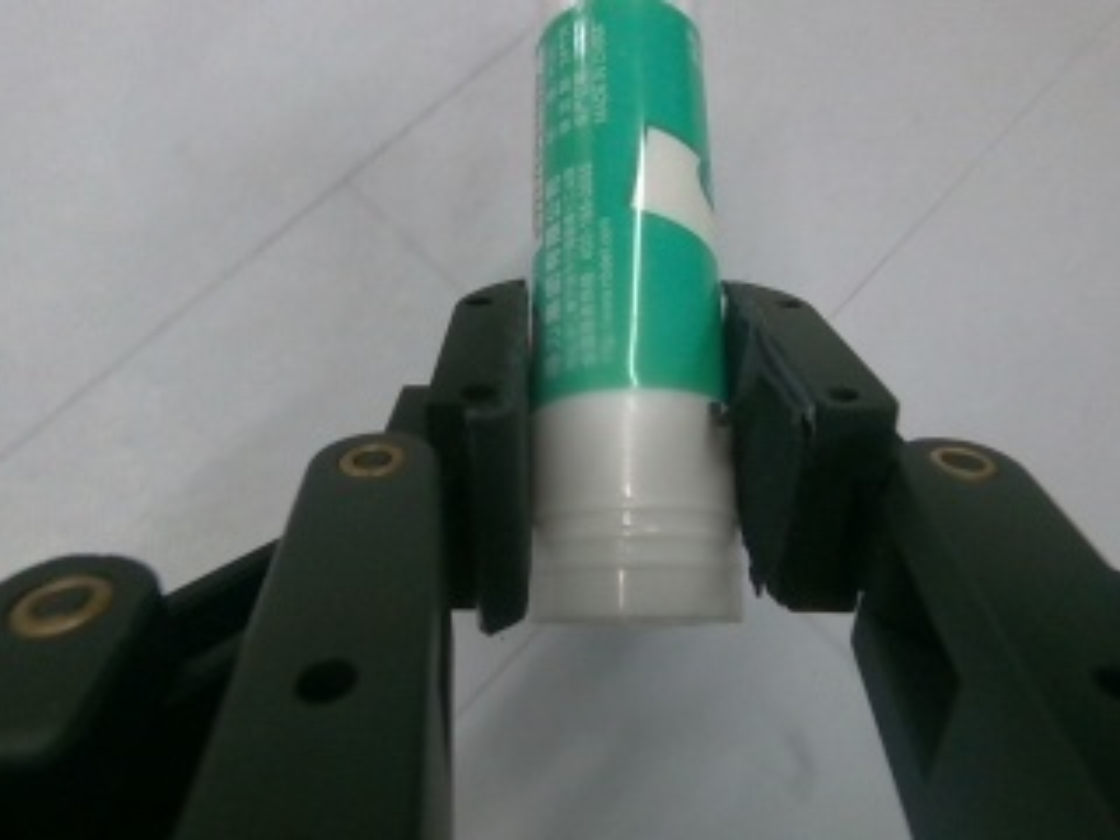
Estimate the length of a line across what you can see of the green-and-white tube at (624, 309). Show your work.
Real span: about 2.2 cm
Endpoints: (537, 309), (719, 309)
Span in the image = 719 - 537 = 182 px
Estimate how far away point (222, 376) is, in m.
0.146
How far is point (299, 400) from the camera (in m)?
0.145
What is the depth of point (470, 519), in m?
0.081
